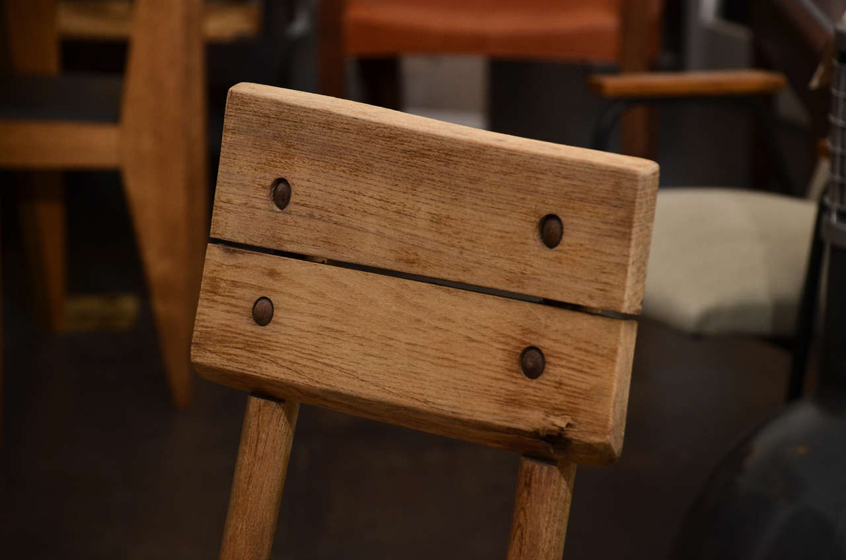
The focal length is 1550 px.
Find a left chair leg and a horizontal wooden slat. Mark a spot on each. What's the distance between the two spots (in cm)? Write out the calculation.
Left chair leg: pixel (45, 242), depth: about 329.0 cm
Horizontal wooden slat: pixel (431, 199), depth: about 137.3 cm
Gap across the image: about 81.0 cm
Depth gap = 329.0 - 137.3 = 191.7 cm
Straight-line distance = sqrt(gap across the image^2 + depth gap^2) = sqrt(81.0^2 + 191.7^2) = 208.1 cm
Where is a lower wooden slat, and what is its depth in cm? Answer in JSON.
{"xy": [418, 352], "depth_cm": 139.6}
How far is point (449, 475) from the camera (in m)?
2.660
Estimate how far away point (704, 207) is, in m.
2.499
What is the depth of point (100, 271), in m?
3.771
